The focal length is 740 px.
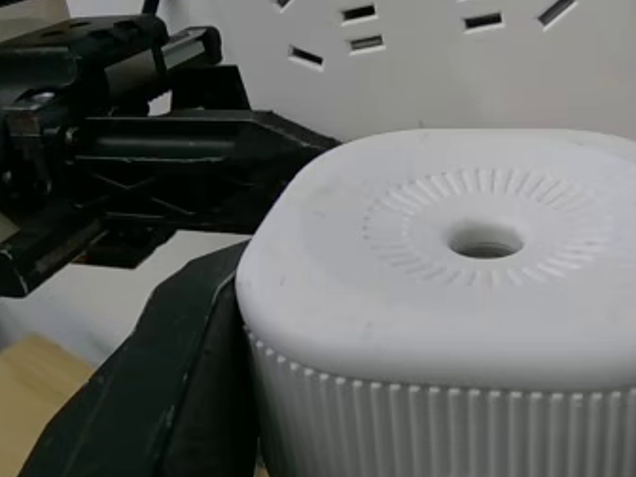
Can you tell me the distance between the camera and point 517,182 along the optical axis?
0.097 metres

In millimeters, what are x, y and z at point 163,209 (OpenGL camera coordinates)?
(-34, 7, -171)

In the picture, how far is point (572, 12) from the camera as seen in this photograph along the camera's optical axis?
110 millimetres

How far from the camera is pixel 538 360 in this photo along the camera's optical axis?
2.57 inches

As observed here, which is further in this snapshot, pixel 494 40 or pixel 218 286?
pixel 494 40

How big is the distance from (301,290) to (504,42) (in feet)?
0.206

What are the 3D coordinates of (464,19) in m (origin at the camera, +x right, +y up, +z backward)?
(0.024, 0.036, -0.118)

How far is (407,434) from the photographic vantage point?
7.1cm

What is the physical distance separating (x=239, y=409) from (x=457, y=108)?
68mm

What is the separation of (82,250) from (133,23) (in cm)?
6.1

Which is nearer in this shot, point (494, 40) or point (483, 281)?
point (483, 281)

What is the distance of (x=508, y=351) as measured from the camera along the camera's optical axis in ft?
0.217

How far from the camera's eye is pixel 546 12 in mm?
112

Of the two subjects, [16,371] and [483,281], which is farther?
[16,371]

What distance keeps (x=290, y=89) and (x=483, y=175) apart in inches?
2.34

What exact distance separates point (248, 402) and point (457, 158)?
0.144 feet

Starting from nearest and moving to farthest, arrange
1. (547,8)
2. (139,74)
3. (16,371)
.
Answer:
(547,8) < (139,74) < (16,371)

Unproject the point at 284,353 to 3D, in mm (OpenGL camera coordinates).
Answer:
(-3, -11, -74)

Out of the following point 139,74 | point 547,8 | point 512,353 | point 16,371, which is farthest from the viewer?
point 16,371

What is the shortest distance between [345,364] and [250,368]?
17mm

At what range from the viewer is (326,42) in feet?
0.440

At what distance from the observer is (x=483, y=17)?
11.6 centimetres

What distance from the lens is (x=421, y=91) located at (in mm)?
128
